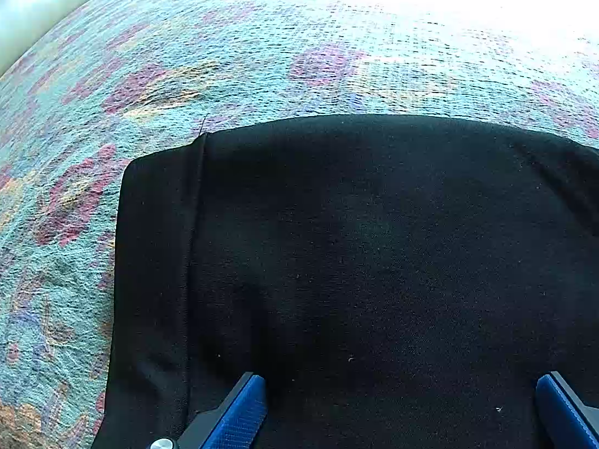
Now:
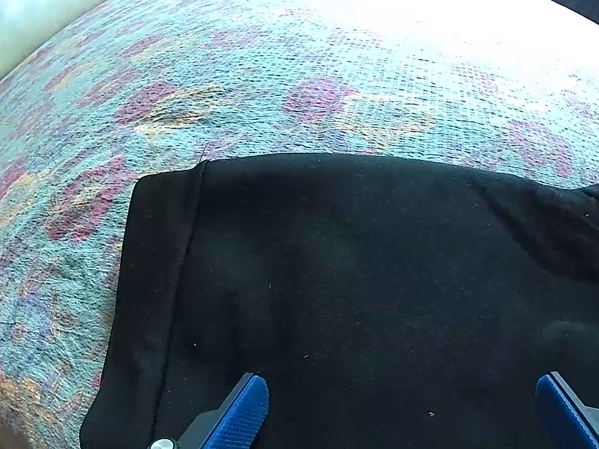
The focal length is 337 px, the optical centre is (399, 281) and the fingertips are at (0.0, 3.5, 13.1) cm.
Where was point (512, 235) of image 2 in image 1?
[560, 198]
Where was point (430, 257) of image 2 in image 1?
[473, 227]
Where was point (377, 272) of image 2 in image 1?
[412, 248]
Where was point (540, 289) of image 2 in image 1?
[590, 257]
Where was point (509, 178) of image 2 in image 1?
[549, 137]
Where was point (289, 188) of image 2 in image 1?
[308, 157]
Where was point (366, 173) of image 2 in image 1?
[397, 134]
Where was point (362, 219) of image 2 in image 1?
[395, 189]
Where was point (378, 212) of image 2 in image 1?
[415, 179]
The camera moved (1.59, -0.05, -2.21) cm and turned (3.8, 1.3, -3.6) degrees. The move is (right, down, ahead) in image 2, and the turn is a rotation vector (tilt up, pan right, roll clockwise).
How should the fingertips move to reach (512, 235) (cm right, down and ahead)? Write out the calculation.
Match in image 1: (560, 198)
Lens distortion: too large to triangulate
Depth by eye ≈ 16.7 cm
Right of the camera ≈ 5.9 cm
Down from the camera ≈ -2.4 cm
From the fingertips = (right, down, depth) − fingertips = (5.9, -2.4, 16.7) − (0.0, 3.5, 13.1) = (5.9, -5.9, 3.6) cm
Between the fingers? no
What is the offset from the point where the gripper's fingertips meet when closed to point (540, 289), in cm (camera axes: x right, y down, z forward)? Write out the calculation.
Match in image 1: (590, 257)
Lens distortion: too large to triangulate
Depth by eye ≈ 15.9 cm
Right of the camera ≈ 7.1 cm
Down from the camera ≈ 0.4 cm
From the fingertips = (right, down, depth) − fingertips = (7.1, 0.4, 15.9) − (0.0, 3.5, 13.1) = (7.1, -3.1, 2.8) cm
Between the fingers? no
